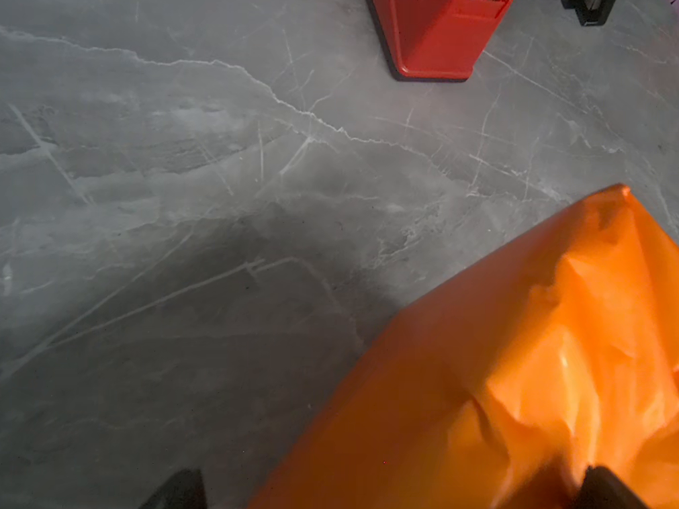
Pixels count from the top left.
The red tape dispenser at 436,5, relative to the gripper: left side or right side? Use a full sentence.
In this image, the red tape dispenser at 436,5 sits on the gripper's right.
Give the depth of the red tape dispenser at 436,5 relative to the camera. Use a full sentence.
The scene depth at the red tape dispenser at 436,5 is 0.246 metres.
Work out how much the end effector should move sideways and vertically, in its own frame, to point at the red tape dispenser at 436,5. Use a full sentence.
The alignment correction needed for the red tape dispenser at 436,5 in the tool frame is 0.020 metres to the right and 0.081 metres up.
